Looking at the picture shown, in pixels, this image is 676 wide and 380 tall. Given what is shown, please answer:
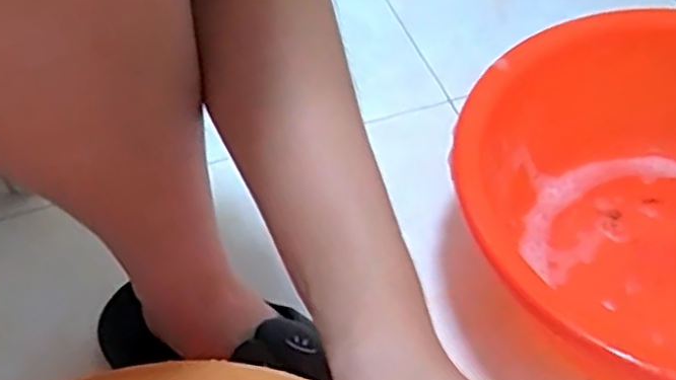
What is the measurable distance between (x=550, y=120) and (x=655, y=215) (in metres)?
0.142

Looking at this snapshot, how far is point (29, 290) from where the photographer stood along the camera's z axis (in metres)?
0.588

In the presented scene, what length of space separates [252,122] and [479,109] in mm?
239

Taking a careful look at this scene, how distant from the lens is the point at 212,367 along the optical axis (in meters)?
0.344

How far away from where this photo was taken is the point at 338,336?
261 mm

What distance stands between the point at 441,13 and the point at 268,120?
0.527m

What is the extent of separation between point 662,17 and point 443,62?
22.0cm

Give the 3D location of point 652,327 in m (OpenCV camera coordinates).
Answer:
(0.223, 0.098, 0.489)

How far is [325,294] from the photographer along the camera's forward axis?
0.272 m

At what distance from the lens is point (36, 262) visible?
23.61 inches

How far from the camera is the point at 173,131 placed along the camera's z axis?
32.5cm

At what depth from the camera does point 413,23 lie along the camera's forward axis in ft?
2.570

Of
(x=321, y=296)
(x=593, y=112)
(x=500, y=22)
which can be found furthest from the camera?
(x=500, y=22)

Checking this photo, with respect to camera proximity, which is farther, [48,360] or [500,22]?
[500,22]

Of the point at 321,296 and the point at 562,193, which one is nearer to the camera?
the point at 321,296

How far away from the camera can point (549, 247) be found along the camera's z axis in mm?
562

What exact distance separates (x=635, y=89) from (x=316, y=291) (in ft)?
1.467

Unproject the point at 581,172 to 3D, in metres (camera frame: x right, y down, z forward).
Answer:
(0.211, -0.015, 0.612)

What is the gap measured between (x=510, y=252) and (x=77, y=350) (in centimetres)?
34.6

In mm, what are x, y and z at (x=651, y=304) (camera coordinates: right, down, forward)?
(232, 85, 513)

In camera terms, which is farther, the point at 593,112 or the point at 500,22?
the point at 500,22

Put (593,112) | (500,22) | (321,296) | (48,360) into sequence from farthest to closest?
(500,22)
(593,112)
(48,360)
(321,296)

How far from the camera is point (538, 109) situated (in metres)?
0.673
